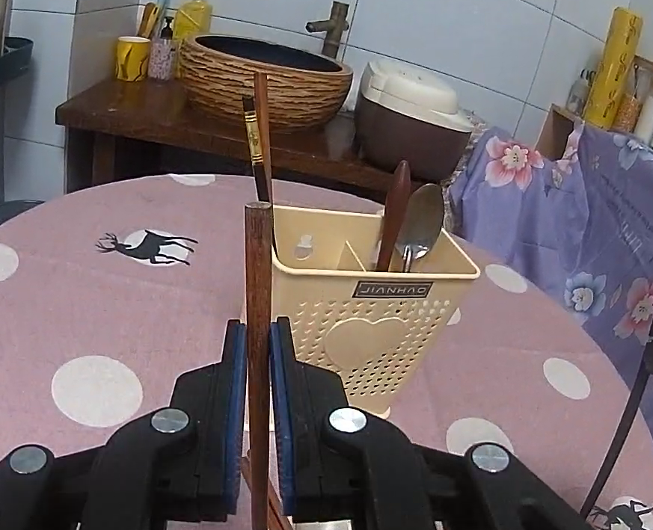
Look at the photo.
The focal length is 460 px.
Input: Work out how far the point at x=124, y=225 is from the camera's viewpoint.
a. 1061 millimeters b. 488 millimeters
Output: b
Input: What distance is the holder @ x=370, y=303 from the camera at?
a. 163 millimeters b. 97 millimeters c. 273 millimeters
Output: c
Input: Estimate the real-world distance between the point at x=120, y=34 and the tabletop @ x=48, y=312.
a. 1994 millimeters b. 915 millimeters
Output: b
